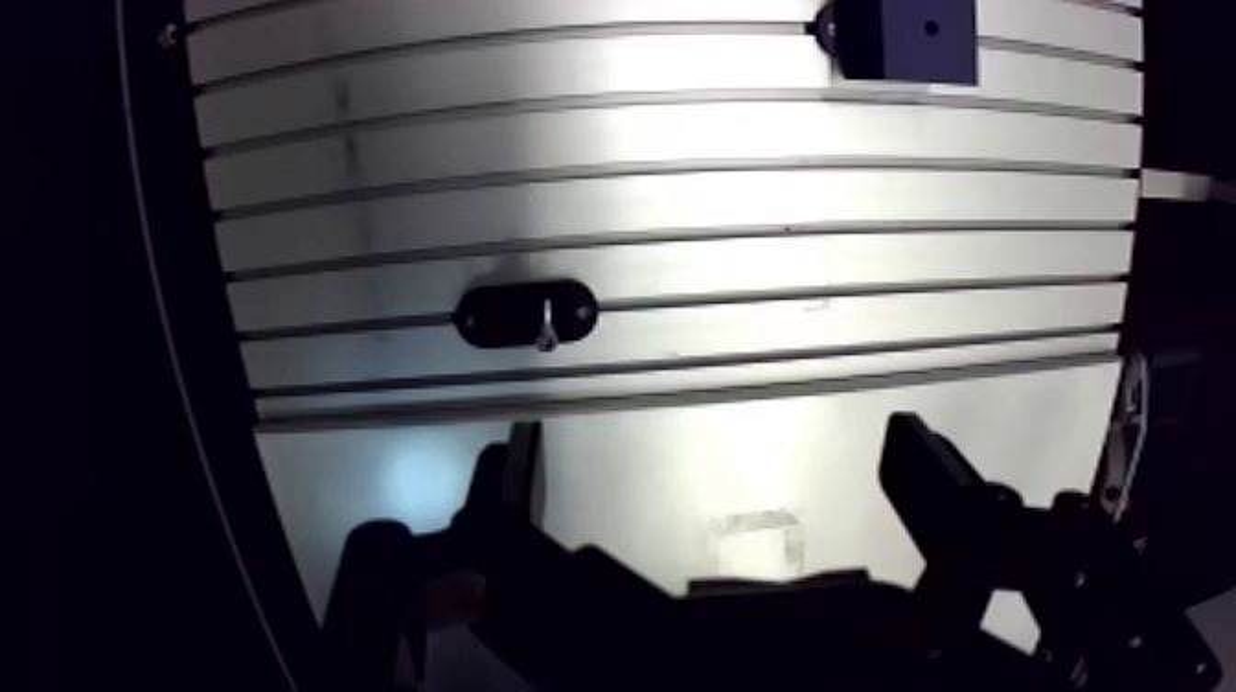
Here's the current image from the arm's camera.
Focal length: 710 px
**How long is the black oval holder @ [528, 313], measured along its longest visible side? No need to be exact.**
About 11 cm

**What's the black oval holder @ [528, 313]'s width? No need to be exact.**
About 5 cm

